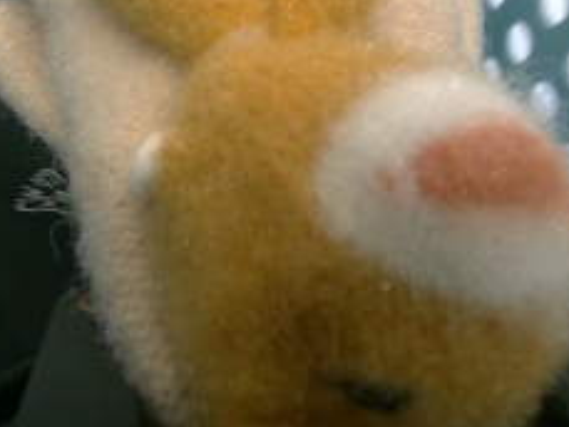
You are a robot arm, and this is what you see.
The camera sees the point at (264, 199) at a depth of 6.0 cm.
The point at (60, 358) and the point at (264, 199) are 3.6 cm apart.
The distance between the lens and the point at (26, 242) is 13.4 cm.
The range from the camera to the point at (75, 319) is 7.9 cm.
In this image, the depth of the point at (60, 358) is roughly 7.0 cm.
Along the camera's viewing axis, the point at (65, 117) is 8.3 cm out.
